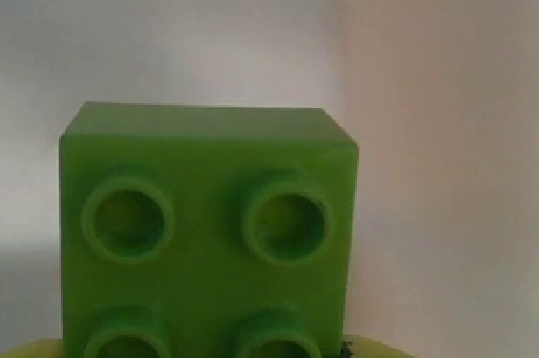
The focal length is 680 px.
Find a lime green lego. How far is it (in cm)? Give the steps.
Position in the image: (207, 217)
Edges: (65, 326), (342, 326)
Span in the image = 342 - 65 = 277 px
Physical span ≈ 3.1 cm
Distance from the camera = focal length · physical span / span in the image = 680 · 3.1 / 277 = 7.6 cm
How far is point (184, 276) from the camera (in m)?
0.075
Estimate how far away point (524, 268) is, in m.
0.173
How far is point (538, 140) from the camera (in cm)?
17.0
